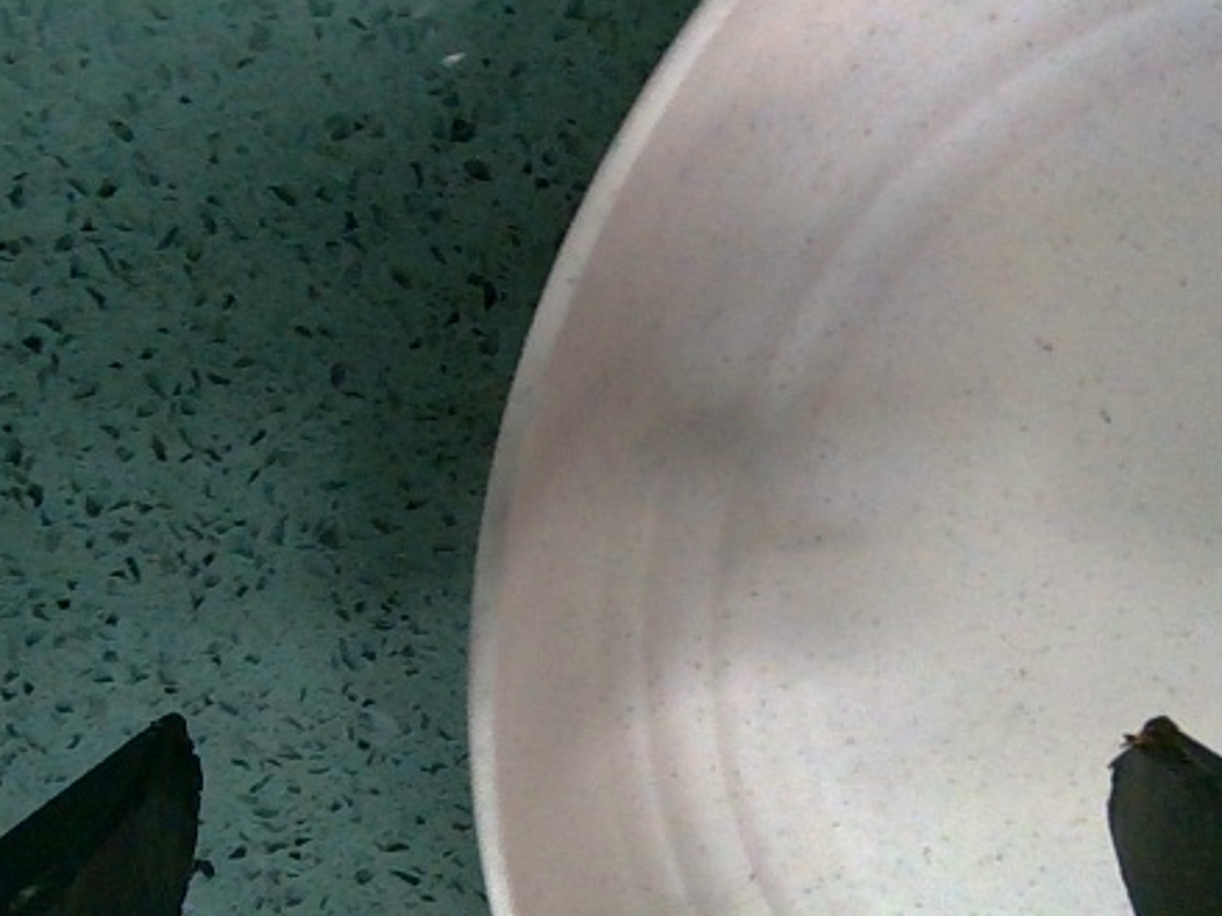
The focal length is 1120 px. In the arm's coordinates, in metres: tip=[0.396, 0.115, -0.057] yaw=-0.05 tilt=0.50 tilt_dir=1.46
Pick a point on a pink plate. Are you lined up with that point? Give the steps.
Pink plate: pixel (1003, 535)
Where the gripper would land: (616, 699)
Gap right in the image ≈ 0.048 m
Gap up in the image ≈ 0.020 m
Image right, in the arm's axes = (cos(yaw), sin(yaw)) = (cos(-0.05), sin(-0.05)) = (0.999, -0.050)
Image up, in the arm's axes = (-sin(yaw), cos(yaw)) = (0.050, 0.999)
Move = gap right × image right + gap up × image up = 0.048 × (0.999, -0.050) + 0.020 × (0.050, 0.999) = (0.049, 0.018) m
Target = tip + move = (0.396, 0.115) + (0.049, 0.018) = (0.445, 0.133) m
Distance to move = √(0.049² + 0.018²) = 0.052 m
Lined up (within 0.02 m)? 0.052 ≥ 0.02, so no
